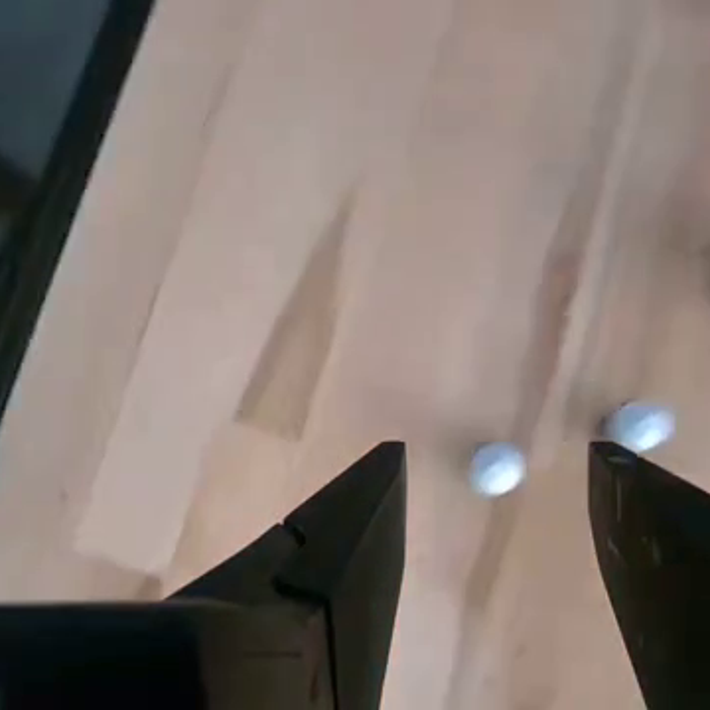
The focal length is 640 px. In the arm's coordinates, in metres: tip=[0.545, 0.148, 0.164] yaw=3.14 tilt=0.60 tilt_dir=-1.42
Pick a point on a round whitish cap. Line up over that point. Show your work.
Round whitish cap: pixel (499, 456)
Where the gripper would land: (503, 488)
Gap right in the image: about -0.001 m
Gap up in the image: about 0.010 m
Image right, in the arm's axes = (cos(yaw), sin(yaw)) = (cos(3.14), sin(3.14)) = (-1.000, 0.002)
Image up, in the arm's axes = (-sin(yaw), cos(yaw)) = (-0.002, -1.000)
Move = gap right * image right + gap up * image up = -0.001 * (-1.000, 0.002) + 0.010 * (-0.002, -1.000) = (0.001, -0.010) m
New position = tip + move = (0.545, 0.148) + (0.001, -0.010) = (0.546, 0.138) m
Distance to move = sqrt(0.001^2 + (-0.010)^2) = 0.010 m
Lined up already (within 0.02 m)? 0.010 < 0.02, so yes
